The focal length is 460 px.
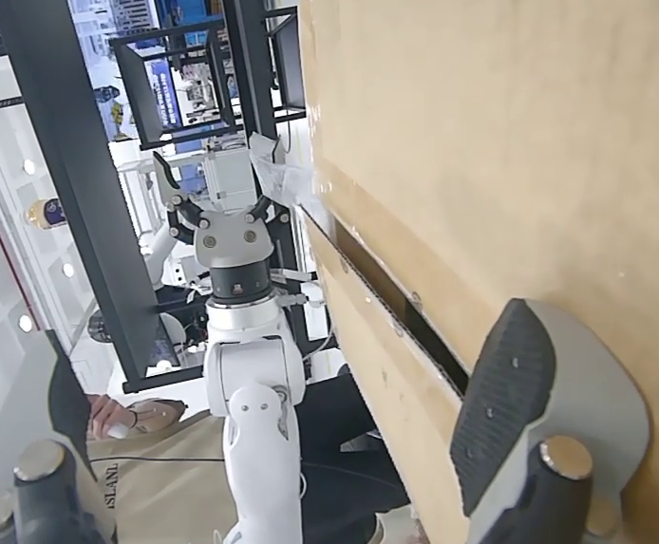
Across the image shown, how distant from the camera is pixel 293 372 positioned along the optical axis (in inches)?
18.28

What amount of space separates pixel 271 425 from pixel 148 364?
0.528 m

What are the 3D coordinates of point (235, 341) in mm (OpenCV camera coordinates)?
(-97, 75, 452)

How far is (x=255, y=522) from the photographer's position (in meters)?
0.468

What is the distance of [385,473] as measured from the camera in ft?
2.905

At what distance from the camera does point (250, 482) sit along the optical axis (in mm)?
454

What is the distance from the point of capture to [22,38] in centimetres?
60.5

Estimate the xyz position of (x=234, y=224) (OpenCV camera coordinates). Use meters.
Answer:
(-0.095, -0.039, 0.437)

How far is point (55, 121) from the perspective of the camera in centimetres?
65.6

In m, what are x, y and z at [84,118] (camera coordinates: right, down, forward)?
(-0.441, -0.265, 0.794)

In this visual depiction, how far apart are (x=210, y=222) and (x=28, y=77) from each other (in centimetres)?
42.5

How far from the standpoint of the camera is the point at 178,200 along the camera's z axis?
1.444 feet

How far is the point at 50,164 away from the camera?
2.136 ft

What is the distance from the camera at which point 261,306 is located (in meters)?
0.451
